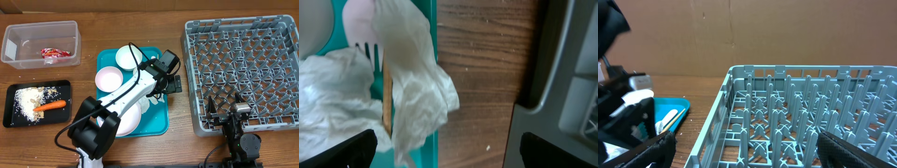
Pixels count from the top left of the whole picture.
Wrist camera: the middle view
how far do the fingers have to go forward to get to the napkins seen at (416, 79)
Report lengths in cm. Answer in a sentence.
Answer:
In the gripper's forward direction, the gap from the tips to the napkins seen at (416, 79) measures 3 cm.
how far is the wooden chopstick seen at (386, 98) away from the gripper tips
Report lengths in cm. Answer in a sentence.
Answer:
The wooden chopstick seen at (386, 98) lies roughly 7 cm from the fingertips.
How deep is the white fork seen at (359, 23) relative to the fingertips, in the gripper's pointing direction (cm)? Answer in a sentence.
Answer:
The forward distance from the fingertips along the approach axis to the white fork seen at (359, 23) is 4 cm.
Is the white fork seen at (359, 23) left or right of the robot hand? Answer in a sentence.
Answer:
To line up with the white fork seen at (359, 23), the gripper must shift left.
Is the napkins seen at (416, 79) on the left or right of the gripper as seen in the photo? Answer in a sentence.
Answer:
Relative to the gripper, the napkins seen at (416, 79) is on the left.
